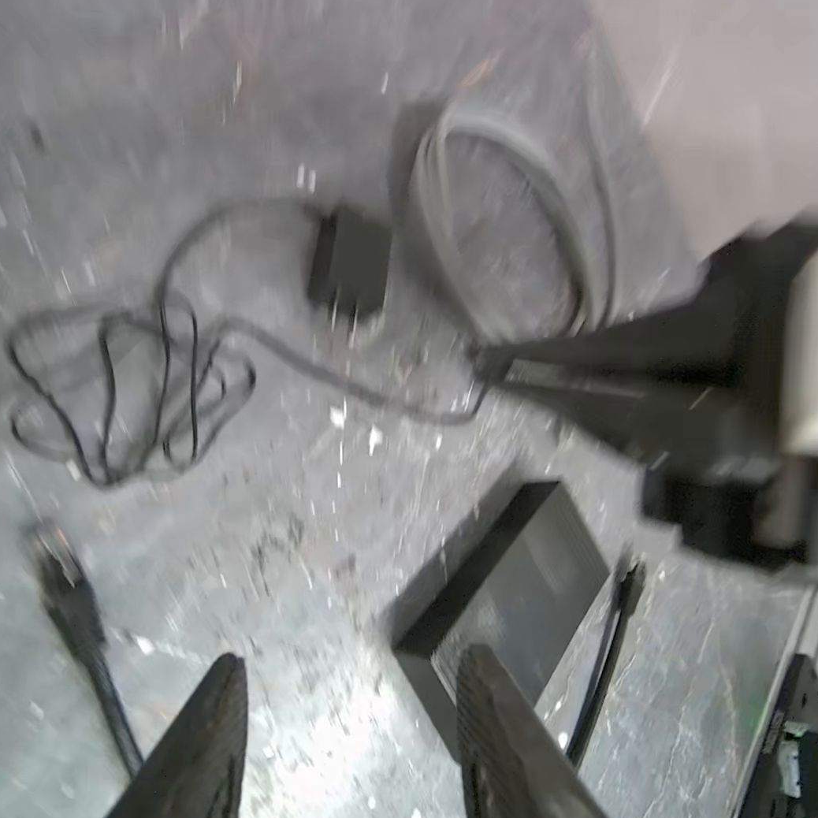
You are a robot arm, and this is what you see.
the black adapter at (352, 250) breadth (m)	0.040
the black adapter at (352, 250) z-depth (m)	0.278
